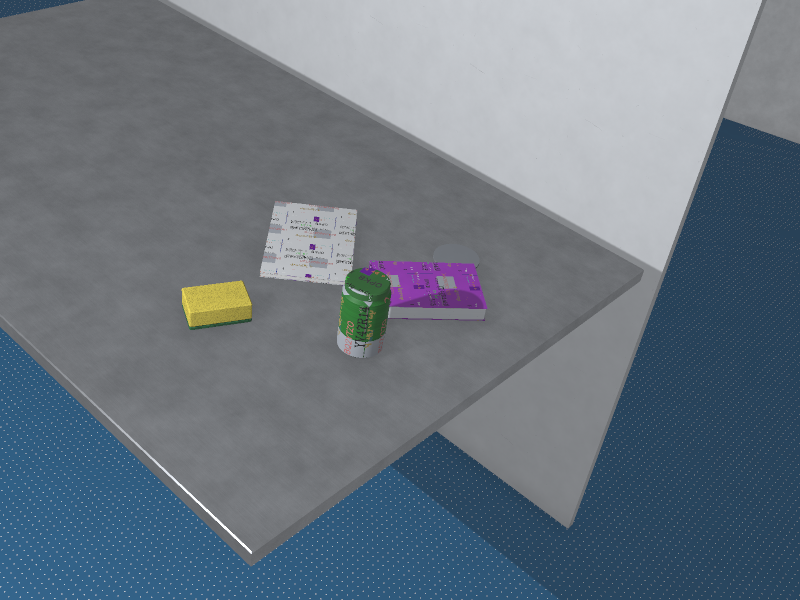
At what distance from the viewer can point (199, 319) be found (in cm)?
146.4

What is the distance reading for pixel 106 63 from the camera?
2158 millimetres

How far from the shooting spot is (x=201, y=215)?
172.4cm

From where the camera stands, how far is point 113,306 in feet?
4.90

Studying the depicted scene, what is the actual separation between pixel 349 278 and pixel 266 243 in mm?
305

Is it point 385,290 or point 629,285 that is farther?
point 629,285

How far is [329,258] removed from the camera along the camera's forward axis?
1652mm

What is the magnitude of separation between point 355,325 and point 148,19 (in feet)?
4.40

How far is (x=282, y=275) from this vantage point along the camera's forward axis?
63.07 inches

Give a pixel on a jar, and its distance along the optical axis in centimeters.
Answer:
(364, 312), 140.6 centimeters

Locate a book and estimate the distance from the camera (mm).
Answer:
[433, 290], 1588 mm

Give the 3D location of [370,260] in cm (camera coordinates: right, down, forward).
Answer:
(-5.3, -7.1, 167.8)

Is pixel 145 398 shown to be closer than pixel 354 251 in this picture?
Yes

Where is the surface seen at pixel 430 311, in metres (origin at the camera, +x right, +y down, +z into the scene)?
(0.051, 0.019, 1.558)

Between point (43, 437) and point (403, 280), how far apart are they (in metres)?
1.21

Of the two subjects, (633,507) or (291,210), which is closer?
(291,210)

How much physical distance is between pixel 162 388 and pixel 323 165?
27.99 inches

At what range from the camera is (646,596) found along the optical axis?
217.8 cm

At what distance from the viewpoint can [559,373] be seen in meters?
2.12
